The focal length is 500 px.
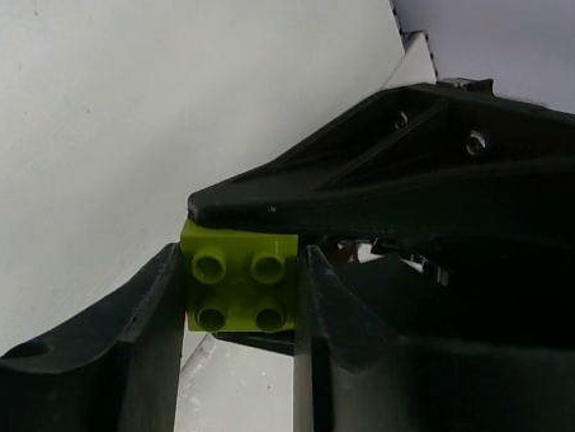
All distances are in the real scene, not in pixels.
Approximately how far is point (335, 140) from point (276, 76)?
0.333 m

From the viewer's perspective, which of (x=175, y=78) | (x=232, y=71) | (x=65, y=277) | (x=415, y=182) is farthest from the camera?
(x=232, y=71)

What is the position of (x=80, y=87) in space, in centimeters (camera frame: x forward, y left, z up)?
(32.2, 14.0, 8.7)

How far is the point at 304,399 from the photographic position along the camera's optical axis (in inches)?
3.98

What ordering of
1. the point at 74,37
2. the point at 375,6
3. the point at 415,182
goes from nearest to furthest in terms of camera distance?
1. the point at 415,182
2. the point at 74,37
3. the point at 375,6

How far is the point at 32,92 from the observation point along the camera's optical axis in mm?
298

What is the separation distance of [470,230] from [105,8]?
30.6 centimetres

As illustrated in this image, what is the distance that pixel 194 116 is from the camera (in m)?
0.402

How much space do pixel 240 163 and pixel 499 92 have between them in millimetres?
433

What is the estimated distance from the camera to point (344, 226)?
125 millimetres

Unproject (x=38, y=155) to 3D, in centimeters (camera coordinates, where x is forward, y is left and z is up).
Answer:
(30.8, 16.1, 3.9)

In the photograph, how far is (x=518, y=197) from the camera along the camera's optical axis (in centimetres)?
11.1

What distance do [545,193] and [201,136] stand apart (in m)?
0.333

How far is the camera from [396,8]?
67.0 cm

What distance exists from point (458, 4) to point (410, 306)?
578 millimetres

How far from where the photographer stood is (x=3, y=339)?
0.307 m

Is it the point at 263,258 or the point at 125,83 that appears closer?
the point at 263,258

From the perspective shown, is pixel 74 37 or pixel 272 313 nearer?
pixel 272 313

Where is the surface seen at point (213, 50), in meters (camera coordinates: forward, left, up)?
(0.406, 0.061, 0.138)

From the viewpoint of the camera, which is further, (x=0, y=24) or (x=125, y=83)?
(x=125, y=83)

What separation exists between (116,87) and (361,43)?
0.327 m

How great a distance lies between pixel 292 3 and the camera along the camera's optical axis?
0.472 meters

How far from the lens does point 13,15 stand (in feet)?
0.929
